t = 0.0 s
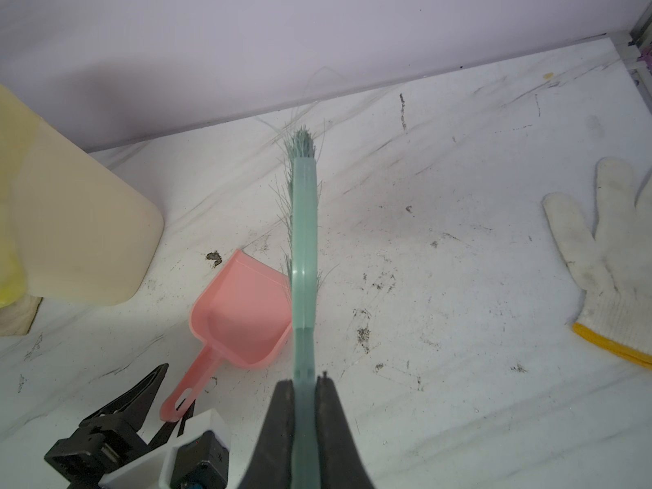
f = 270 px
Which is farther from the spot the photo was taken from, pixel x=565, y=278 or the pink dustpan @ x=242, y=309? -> pink dustpan @ x=242, y=309
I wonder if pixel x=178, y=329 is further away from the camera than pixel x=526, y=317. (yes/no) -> Yes
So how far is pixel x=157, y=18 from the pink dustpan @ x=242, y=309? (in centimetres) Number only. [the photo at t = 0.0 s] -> 43.4
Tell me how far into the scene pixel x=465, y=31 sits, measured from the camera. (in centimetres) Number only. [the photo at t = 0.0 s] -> 42.5
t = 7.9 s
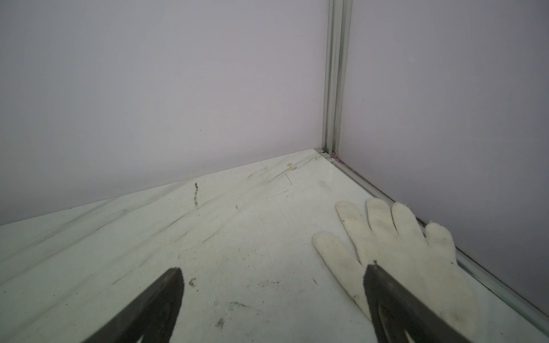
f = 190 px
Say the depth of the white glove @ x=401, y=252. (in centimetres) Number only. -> 22.3
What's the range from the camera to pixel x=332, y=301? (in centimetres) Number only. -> 19.2
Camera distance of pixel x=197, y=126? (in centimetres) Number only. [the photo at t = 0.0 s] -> 56.0
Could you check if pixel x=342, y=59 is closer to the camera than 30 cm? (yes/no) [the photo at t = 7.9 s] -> No
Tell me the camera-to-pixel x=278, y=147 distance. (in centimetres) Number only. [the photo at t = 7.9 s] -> 47.5
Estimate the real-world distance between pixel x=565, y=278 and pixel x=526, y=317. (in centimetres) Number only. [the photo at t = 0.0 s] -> 5.8
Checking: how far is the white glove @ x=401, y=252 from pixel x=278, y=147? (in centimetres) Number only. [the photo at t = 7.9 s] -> 31.6
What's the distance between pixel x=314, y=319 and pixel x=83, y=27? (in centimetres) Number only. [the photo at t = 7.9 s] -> 46.1
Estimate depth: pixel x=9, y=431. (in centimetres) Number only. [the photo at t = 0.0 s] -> 40.3
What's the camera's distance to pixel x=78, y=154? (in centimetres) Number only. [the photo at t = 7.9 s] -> 34.3
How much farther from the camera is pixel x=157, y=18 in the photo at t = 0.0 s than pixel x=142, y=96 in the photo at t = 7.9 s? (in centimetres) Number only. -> 5.3
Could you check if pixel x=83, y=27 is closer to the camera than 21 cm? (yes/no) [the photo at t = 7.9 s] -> No
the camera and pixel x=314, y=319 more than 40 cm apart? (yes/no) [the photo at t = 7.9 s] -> No
